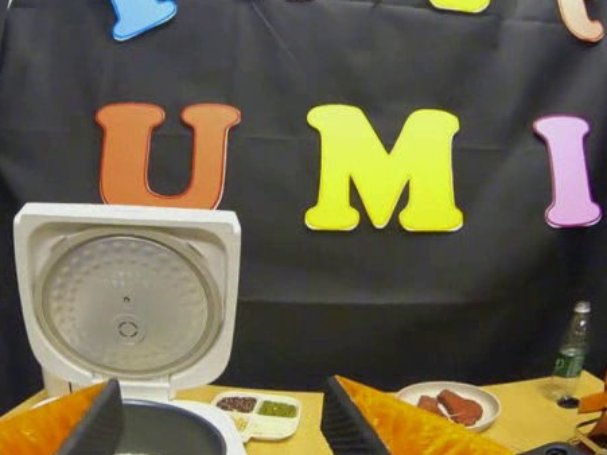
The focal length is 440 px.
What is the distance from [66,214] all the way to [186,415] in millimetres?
261

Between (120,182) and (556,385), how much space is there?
1019mm

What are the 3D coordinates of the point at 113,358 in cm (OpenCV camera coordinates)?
(-20.0, 16.7, 41.4)

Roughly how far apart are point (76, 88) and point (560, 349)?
1204mm

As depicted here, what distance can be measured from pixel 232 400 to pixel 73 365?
360 mm

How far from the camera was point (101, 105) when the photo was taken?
2.772ft

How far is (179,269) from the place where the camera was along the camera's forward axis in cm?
40.6

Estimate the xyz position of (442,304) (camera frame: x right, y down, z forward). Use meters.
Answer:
(0.309, 0.196, 0.904)

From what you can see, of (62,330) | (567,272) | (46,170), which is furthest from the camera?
(567,272)

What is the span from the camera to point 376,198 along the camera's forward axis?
0.91 metres

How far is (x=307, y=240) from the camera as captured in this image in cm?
89.8

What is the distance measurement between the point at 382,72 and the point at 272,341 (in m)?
0.71

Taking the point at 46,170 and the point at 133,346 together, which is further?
the point at 46,170

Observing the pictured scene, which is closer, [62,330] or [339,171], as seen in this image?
[62,330]

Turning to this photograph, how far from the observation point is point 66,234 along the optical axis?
0.37 m

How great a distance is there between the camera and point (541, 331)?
0.92 metres

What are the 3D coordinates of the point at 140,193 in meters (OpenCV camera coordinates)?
(-0.343, -0.080, 0.858)

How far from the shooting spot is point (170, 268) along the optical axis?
404mm

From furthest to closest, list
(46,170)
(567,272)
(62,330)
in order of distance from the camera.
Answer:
(567,272) > (46,170) > (62,330)

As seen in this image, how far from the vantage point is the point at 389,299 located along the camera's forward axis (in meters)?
0.90

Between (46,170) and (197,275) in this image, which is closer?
(197,275)

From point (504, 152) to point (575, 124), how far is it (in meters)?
0.23

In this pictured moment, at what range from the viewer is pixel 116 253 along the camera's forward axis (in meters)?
0.39
